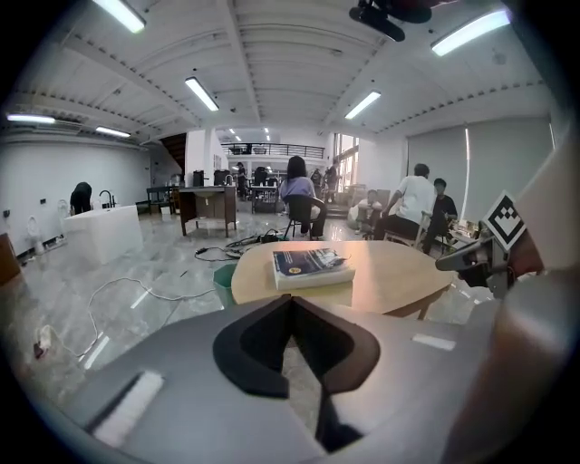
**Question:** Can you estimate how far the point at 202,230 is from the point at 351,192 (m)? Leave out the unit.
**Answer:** 4.80

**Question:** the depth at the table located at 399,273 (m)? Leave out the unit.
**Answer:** 0.45

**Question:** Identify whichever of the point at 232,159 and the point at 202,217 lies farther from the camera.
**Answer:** point at 232,159

